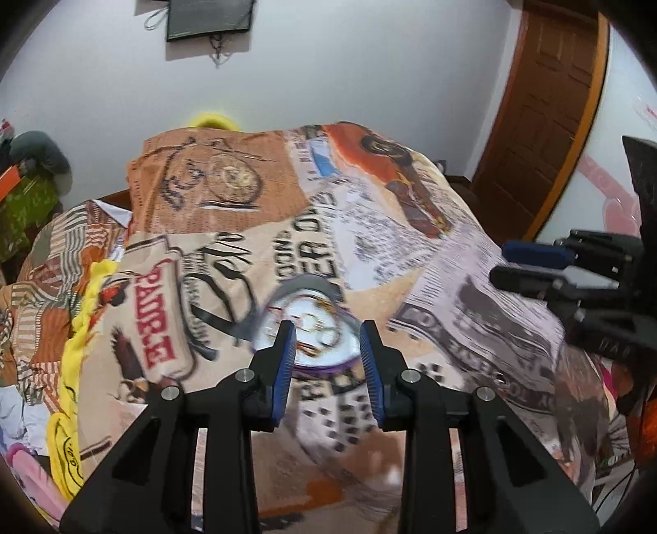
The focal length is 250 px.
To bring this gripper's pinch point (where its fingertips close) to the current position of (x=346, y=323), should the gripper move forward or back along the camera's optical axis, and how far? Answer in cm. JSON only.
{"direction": "forward", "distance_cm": 10.2}

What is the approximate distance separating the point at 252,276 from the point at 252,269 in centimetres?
1.0

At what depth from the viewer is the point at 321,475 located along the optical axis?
0.481ft

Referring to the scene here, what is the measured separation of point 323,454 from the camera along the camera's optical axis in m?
0.162

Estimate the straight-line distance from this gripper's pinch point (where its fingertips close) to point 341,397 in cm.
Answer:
11.3

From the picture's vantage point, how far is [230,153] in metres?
0.506

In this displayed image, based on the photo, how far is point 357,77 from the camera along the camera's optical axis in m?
1.126

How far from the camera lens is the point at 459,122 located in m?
1.549

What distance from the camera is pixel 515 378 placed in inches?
7.31

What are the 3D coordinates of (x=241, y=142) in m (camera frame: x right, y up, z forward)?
(-0.226, 0.312, 0.566)

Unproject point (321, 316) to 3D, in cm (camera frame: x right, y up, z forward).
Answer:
(-0.8, -4.9, 23.7)

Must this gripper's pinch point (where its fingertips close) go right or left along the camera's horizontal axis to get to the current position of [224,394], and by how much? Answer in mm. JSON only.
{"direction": "left", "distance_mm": 33}

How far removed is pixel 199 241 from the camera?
390mm

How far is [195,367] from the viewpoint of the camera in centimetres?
19.5

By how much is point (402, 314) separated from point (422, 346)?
0.045 meters

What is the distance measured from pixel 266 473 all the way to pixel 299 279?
18.4 cm

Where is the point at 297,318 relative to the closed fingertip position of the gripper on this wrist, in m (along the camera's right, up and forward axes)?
(-0.030, -0.016, 0.103)

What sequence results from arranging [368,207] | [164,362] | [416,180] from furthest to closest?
[416,180] → [368,207] → [164,362]

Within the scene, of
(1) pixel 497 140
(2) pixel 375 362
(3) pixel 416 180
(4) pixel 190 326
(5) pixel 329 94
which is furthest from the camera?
(1) pixel 497 140

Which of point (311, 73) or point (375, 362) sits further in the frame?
point (311, 73)

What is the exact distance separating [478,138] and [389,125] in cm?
97.8

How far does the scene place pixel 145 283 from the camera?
23.1cm

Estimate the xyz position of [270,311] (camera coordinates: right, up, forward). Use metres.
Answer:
(-0.055, -0.044, 0.230)

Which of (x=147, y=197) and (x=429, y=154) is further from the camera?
(x=429, y=154)

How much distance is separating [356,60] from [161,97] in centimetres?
103.5

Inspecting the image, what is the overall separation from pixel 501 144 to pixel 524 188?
1.343 feet

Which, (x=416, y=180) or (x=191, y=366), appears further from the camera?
(x=416, y=180)
